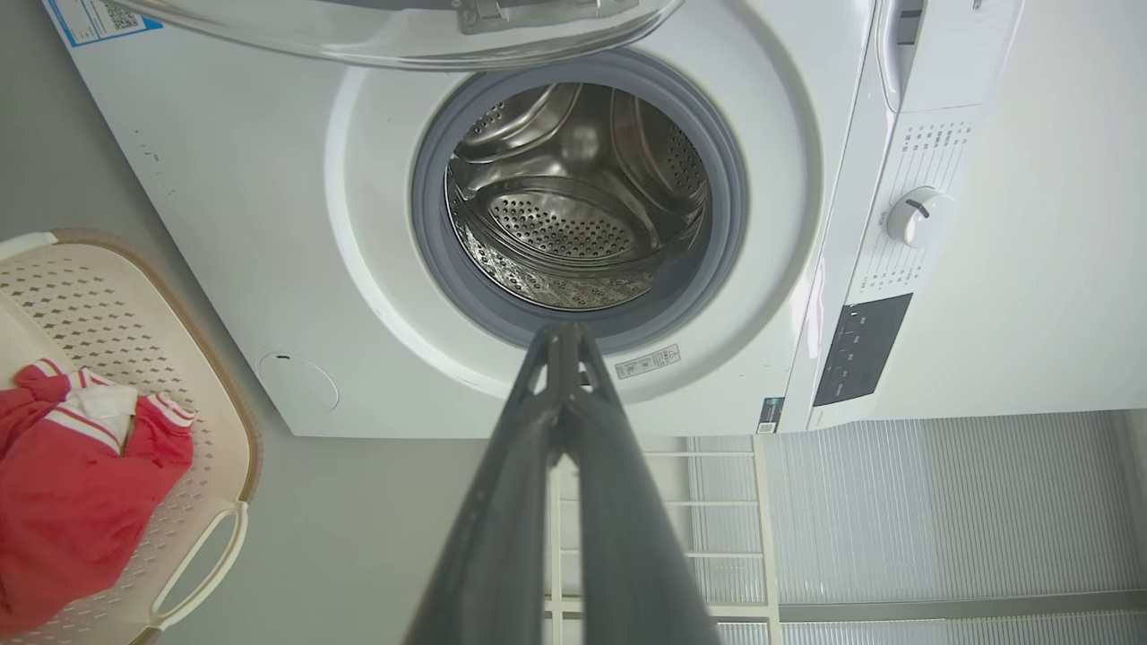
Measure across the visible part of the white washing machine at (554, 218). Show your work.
Physical size: about 83.3 cm
Edges: (162, 218), (952, 218)
Size in the image = 952 - 162 = 790 px
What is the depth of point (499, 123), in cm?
75.3
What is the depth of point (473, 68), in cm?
38.8
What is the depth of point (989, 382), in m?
0.649
